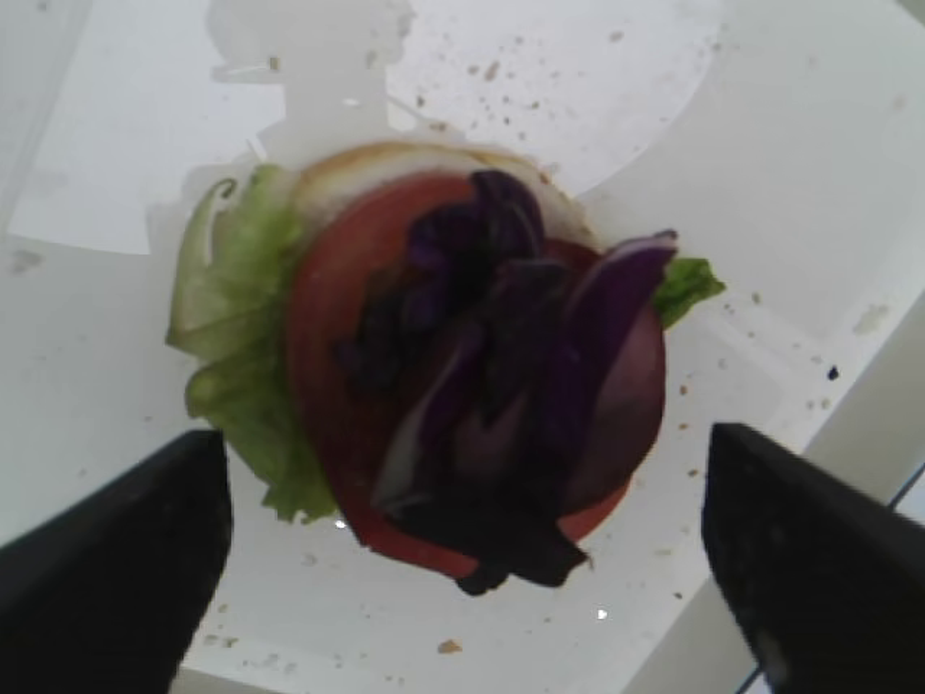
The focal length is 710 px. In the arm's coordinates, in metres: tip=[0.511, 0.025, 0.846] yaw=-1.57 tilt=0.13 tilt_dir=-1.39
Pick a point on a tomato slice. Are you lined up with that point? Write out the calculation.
Tomato slice: pixel (351, 427)
Where the gripper would land: (469, 476)
Error right in the image ≈ -0.020 m
Error up in the image ≈ 0.001 m
Image right, in the arm's axes = (cos(yaw), sin(yaw)) = (cos(-1.57), sin(-1.57)) = (0.001, -1.000)
Image up, in the arm's axes = (-sin(yaw), cos(yaw)) = (1.000, 0.001)
Move = error right · image right + error up · image up = -0.020 · (0.001, -1.000) + 0.001 · (1.000, 0.001) = (0.001, 0.020) m
New position = tip + move = (0.511, 0.025) + (0.001, 0.020) = (0.512, 0.045) m
Distance to move = √(0.001² + 0.020²) = 0.02002 m
Lined up (within 0.02 m)? 0.02002 ≥ 0.02, so no
